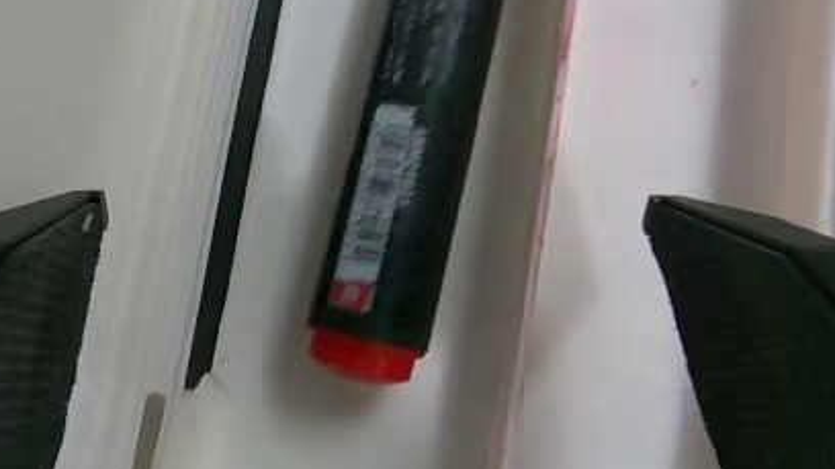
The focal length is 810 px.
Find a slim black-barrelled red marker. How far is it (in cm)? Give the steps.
Pixel: (379, 291)
Edge pixels: (390, 4), (495, 28)
Apparent size = √((495 - 390)² + (28 - 4)²) = 108 px
True size ≈ 1.7 cm
Distance = focal length × true size / apparent size = 810 × 1.7 / 108 = 12.8 cm
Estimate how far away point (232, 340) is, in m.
0.135
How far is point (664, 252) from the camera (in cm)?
10.1
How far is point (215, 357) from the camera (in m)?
0.135
